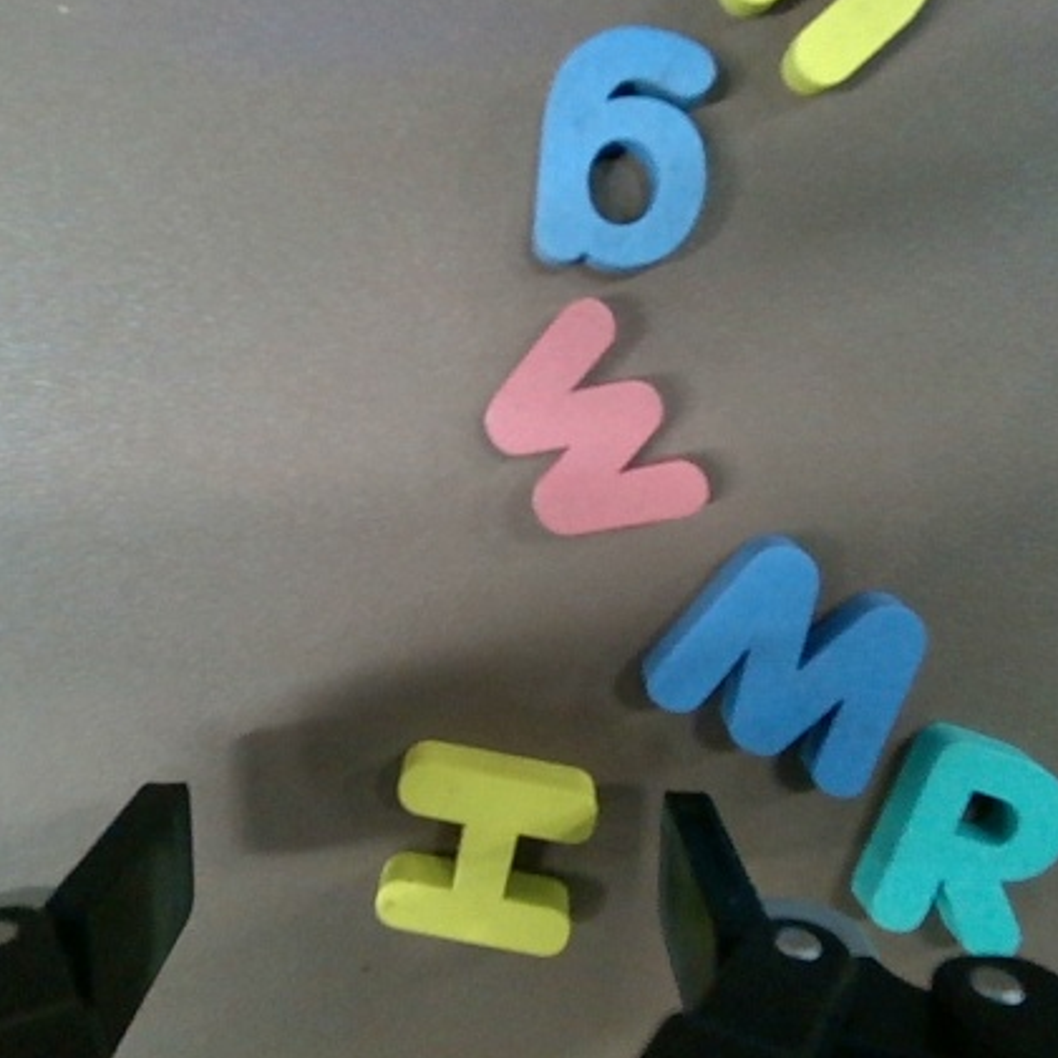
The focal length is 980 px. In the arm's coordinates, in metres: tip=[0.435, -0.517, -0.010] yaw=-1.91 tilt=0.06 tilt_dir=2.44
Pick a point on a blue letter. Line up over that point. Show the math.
Blue letter: pixel (625, 89)
Going straight down, the gripper lands at: (425, 853)
Gap right in the image ~ 0.033 m
Gap up in the image ~ 0.120 m
Image right, in the arm's axes = (cos(yaw), sin(yaw)) = (cos(-1.91), sin(-1.91)) = (-0.333, -0.943)
Image up, in the arm's axes = (-sin(yaw), cos(yaw)) = (0.943, -0.333)
Move = gap right * image right + gap up * image up = 0.033 * (-0.333, -0.943) + 0.120 * (0.943, -0.333) = (0.102, -0.071) m
New position = tip + move = (0.435, -0.517) + (0.102, -0.071) = (0.537, -0.588) m
Distance to move = sqrt(0.102**2 + (-0.071)**2) = 0.124 m
Lined up already (within 0.02 m)? 0.124 >= 0.02, so no
